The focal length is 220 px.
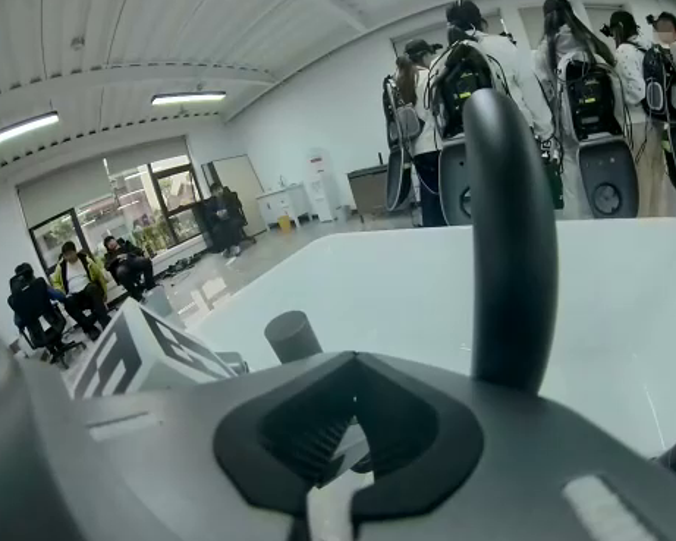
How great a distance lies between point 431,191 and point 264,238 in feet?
10.39

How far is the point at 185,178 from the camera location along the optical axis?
3.58 meters

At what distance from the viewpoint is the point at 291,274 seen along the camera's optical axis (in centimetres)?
77.8

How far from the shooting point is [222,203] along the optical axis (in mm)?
3334

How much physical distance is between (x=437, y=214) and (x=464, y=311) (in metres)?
0.89

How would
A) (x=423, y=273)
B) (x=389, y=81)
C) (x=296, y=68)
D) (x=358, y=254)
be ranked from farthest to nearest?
(x=296, y=68)
(x=389, y=81)
(x=358, y=254)
(x=423, y=273)

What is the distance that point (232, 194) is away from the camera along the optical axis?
3.45 meters

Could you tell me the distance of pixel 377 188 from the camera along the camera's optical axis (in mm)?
2707

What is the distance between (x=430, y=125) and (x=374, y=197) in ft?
5.73

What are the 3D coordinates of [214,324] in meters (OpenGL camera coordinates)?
(-0.335, -0.152, -0.568)

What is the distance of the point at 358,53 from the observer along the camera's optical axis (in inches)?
88.58

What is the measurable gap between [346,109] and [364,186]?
1.29m

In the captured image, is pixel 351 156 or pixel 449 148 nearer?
pixel 449 148

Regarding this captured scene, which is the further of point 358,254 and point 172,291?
point 172,291

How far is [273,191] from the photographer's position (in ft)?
12.53

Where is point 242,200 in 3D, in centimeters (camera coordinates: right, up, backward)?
(-188.9, 134.2, -404.7)

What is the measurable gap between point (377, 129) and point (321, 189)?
128.1 cm

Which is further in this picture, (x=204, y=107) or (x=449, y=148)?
(x=204, y=107)

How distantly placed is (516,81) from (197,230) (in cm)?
484.9

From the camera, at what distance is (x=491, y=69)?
0.51 m

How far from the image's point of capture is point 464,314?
2.205 feet

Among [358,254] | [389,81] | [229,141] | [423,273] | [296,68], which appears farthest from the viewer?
[229,141]

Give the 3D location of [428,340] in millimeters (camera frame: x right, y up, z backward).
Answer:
(326, -263, -757)
